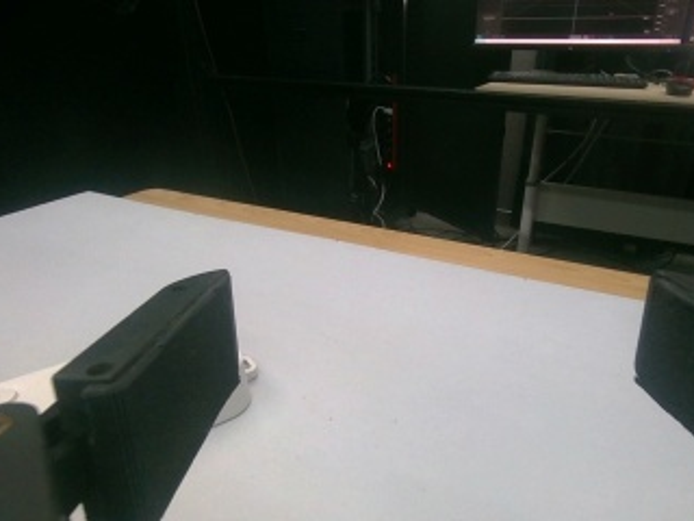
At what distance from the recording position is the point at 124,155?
155.0cm

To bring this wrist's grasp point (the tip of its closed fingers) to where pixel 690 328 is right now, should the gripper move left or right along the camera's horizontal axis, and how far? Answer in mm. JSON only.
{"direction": "right", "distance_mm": 41}

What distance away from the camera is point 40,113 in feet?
4.357

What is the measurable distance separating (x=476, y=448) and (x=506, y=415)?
0.034m

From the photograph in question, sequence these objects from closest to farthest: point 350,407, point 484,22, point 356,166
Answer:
point 350,407 → point 484,22 → point 356,166

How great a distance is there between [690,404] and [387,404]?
0.741 feet

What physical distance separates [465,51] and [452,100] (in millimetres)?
989

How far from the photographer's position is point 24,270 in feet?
1.551

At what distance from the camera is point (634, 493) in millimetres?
224

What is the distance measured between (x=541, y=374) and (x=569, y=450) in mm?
66

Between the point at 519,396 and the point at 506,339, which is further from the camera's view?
the point at 506,339

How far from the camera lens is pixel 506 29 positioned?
157.6 centimetres

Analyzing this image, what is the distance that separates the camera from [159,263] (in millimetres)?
481

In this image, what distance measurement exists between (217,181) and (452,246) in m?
1.322

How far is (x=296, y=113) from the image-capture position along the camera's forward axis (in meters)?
1.701

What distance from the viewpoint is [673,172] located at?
6.102 feet

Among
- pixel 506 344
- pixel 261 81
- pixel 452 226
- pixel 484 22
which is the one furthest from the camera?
pixel 452 226

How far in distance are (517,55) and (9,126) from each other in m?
1.608

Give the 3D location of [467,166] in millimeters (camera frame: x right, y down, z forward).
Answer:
(558, -436, 2141)

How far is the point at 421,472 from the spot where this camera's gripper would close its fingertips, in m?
0.170

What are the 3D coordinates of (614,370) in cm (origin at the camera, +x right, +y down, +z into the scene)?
(18.4, 7.5, 30.9)

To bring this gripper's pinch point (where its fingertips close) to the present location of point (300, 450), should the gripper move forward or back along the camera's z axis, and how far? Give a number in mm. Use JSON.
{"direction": "forward", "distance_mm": 149}

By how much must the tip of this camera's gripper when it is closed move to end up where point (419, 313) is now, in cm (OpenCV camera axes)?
(4.3, 3.7, 27.3)

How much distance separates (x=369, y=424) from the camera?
0.905ft

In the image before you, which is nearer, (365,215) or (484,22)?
(484,22)

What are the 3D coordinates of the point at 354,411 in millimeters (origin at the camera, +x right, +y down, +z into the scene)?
(5, 91, 286)
